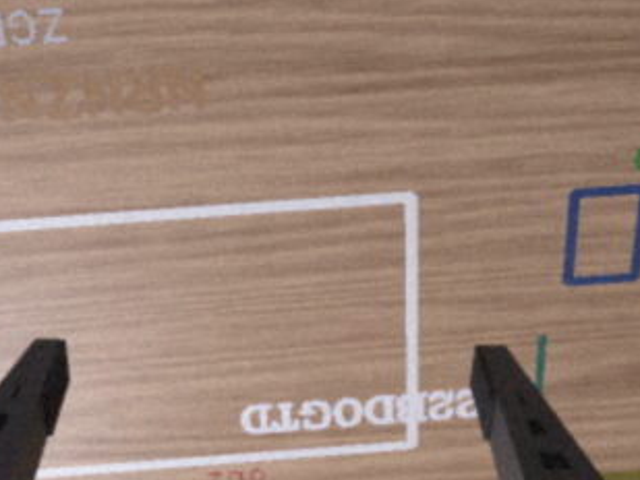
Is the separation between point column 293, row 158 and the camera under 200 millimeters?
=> No
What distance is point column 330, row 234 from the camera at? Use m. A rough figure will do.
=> About 0.28 meters
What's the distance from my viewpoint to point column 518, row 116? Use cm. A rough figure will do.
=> About 26 centimeters
